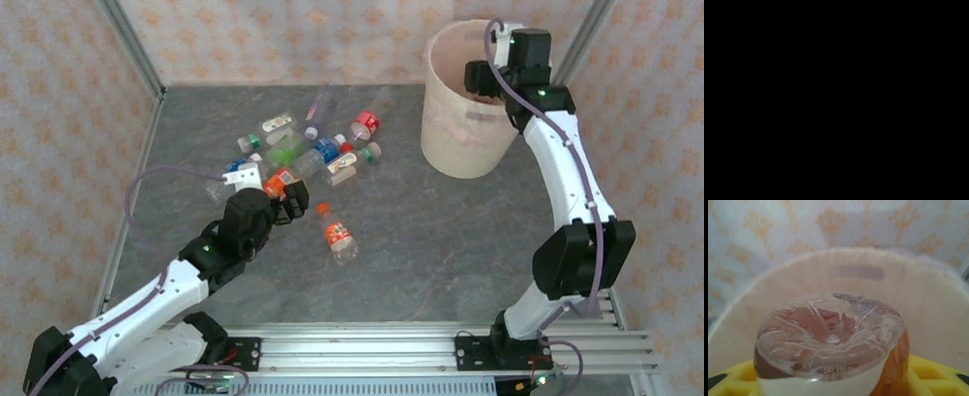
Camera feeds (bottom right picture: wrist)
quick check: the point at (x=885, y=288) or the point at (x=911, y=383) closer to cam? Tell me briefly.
Closer: the point at (x=911, y=383)

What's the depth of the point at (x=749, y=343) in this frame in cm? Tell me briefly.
18.4 cm, roughly.

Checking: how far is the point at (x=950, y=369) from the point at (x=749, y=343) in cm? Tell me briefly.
About 19.3 cm, straight-line.

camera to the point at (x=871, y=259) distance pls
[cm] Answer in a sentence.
The point at (x=871, y=259) sits about 22.0 cm away.

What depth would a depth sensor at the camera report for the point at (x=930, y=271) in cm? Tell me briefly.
Somewhere near 18.2 cm.

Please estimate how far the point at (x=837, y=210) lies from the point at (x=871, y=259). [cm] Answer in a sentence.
They're about 13.9 cm apart.

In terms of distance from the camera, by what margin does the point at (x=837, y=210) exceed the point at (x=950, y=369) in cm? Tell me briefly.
Around 22.5 cm, I think.

